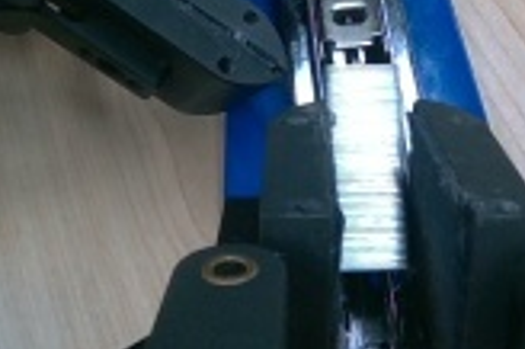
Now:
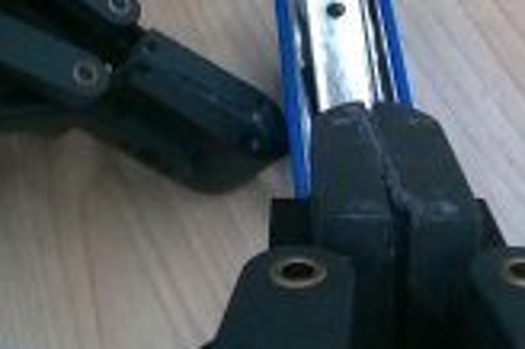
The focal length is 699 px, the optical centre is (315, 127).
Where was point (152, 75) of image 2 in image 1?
moved
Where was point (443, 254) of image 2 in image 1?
on the gripper
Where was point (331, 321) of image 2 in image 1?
on the gripper
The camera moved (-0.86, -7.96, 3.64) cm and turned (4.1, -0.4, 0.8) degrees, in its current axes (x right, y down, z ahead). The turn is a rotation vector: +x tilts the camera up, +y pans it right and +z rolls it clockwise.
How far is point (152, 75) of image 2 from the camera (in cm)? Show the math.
In image 1: it moved, so can't triangulate
Depth by eye ≈ 13.8 cm
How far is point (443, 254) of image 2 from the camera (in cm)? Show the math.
In image 1: it moves with the camera, so can't triangulate
Depth by eye ≈ 7.7 cm
